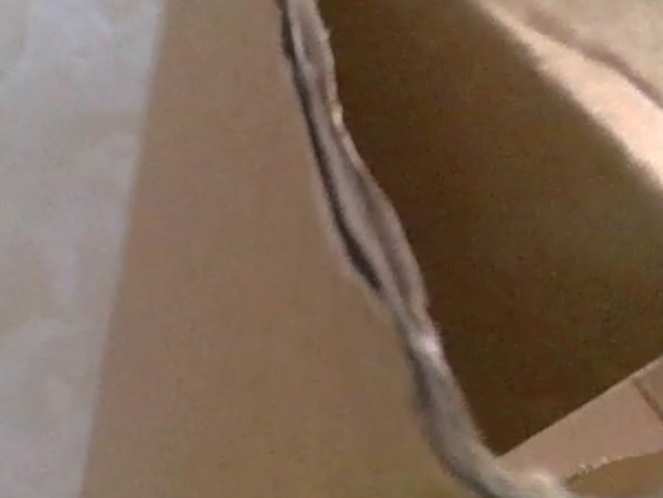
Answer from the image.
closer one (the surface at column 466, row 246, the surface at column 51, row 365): the surface at column 466, row 246
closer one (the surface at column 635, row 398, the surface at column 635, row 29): the surface at column 635, row 29
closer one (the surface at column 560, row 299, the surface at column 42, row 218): the surface at column 560, row 299
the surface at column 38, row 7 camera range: 22.1 cm
